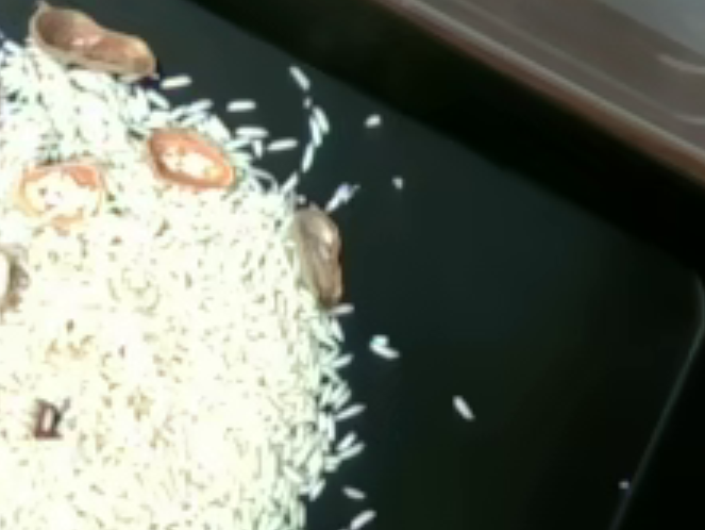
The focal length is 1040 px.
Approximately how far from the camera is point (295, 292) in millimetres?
243

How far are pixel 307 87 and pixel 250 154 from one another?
0.066 feet

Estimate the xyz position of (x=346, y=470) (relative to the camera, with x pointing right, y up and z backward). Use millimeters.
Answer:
(-1, -49, -248)

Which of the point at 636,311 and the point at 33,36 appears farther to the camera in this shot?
the point at 636,311

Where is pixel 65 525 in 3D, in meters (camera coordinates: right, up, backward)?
(-0.062, -0.058, -0.237)

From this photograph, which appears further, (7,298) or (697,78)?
(697,78)

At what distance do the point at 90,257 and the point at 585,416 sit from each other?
0.123 meters

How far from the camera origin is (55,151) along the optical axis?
234 mm

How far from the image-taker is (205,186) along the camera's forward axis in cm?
23.9

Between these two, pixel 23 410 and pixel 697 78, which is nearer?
pixel 23 410

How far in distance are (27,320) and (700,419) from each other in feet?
0.521

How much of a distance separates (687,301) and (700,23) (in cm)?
7.0

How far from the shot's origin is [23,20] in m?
0.234

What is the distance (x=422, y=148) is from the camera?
9.73 inches

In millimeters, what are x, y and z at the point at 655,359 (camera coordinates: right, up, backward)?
(78, -24, -258)

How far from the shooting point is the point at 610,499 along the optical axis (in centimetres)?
25.8

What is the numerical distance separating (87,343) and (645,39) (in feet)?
0.491

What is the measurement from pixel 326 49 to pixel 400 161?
0.031 metres

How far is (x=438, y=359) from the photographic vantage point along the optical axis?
0.820ft

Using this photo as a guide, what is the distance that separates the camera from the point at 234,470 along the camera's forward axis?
24.3 centimetres

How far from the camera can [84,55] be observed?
0.235 meters
